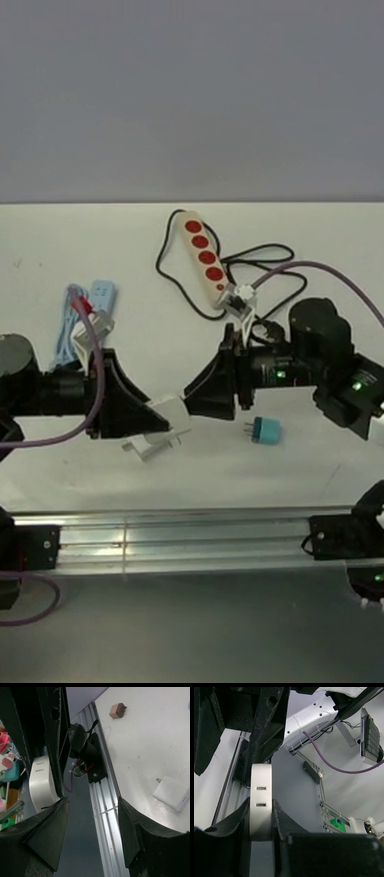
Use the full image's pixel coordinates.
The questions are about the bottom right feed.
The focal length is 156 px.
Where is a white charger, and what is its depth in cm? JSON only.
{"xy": [261, 776], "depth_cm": 12.0}
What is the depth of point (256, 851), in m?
0.05
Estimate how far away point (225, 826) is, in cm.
8.0
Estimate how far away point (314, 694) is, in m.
0.64
